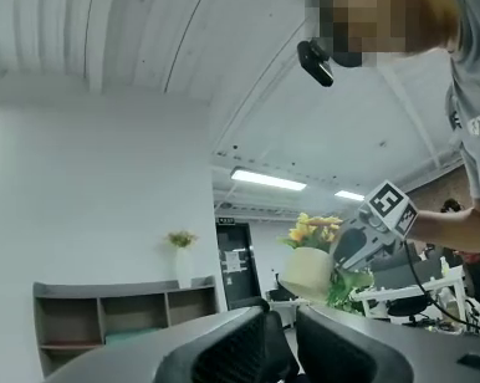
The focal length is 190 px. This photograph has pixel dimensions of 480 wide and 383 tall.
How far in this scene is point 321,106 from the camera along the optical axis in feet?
4.763

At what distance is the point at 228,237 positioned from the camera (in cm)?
298.3

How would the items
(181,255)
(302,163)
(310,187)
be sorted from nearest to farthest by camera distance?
(181,255), (302,163), (310,187)

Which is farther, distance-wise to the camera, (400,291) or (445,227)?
(400,291)

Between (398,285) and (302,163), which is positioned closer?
(398,285)

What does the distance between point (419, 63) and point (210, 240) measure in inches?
79.17

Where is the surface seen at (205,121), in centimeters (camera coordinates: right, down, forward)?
(-25.3, -50.3, 136.1)

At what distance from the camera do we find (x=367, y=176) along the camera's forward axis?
244.4 centimetres

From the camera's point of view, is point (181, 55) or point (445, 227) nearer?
point (445, 227)

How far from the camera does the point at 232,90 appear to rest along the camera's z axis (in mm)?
1343

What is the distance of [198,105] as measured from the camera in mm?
1390

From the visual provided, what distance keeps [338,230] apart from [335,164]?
83.46 inches

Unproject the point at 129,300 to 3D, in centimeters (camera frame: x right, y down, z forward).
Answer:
(-52.8, 47.2, 75.4)

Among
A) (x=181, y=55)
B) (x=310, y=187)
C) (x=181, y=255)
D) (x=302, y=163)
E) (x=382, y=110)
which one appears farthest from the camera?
(x=310, y=187)

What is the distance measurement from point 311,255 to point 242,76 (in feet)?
4.333

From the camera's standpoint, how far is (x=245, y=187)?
253.5cm

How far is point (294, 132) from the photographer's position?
1.724 meters

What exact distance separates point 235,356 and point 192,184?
1.097 meters

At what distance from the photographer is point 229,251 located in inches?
113.75

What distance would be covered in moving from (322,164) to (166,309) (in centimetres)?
216.3

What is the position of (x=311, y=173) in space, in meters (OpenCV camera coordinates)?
(0.925, -0.254, 2.349)

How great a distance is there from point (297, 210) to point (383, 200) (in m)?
3.193

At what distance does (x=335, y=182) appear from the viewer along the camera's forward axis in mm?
2563
